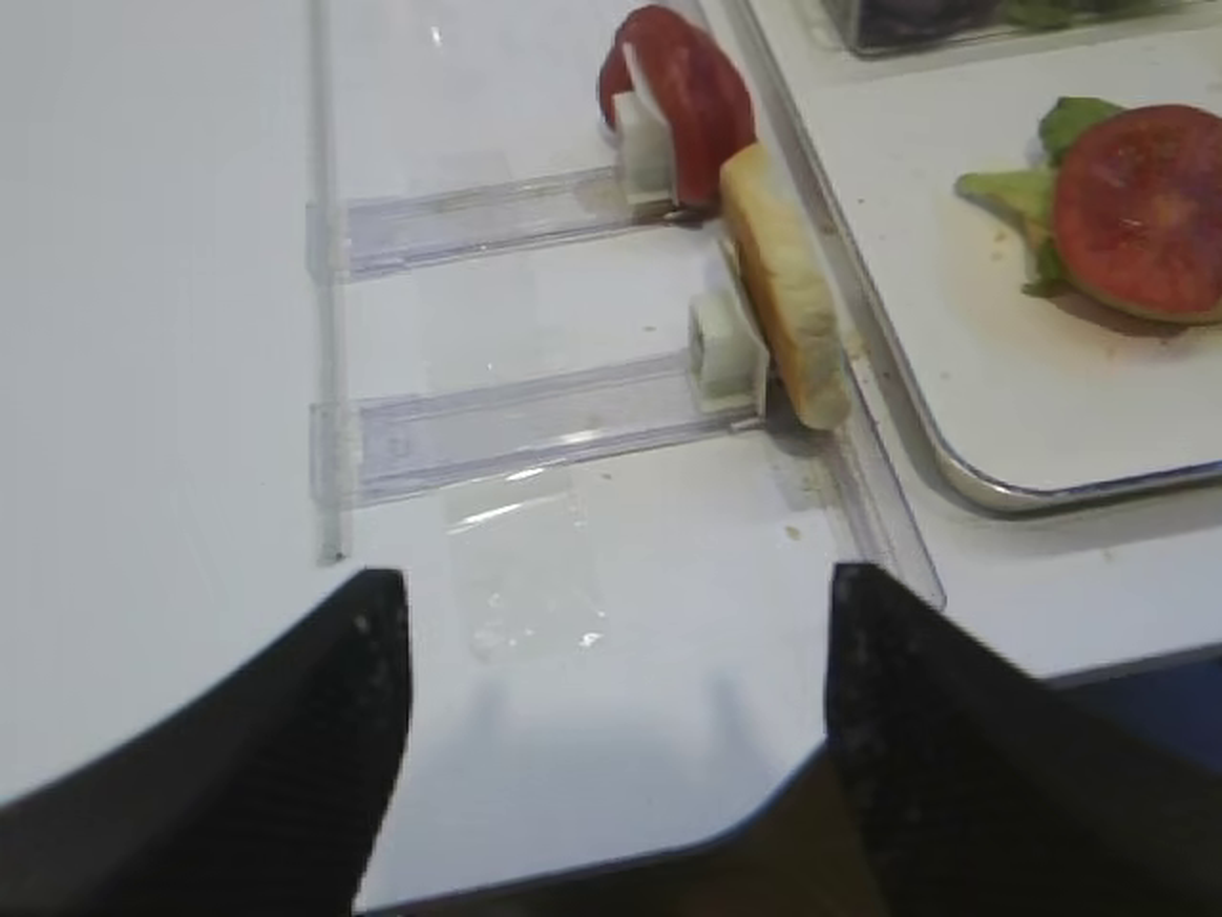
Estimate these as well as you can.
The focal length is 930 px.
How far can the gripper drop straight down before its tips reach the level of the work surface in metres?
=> I'd estimate 0.159 m.
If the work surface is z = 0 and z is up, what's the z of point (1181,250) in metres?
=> Its height is 0.033 m.
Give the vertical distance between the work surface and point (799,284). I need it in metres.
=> It's 0.083 m up.
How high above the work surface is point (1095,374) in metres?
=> It's 0.000 m up.
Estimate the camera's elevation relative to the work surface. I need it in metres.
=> It's 0.275 m up.
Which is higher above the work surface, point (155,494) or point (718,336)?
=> Point (718,336) is higher.
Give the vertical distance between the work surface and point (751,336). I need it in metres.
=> Its height is 0.053 m.
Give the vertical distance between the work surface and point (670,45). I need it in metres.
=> It's 0.063 m up.
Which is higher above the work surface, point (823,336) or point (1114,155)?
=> It's point (823,336).
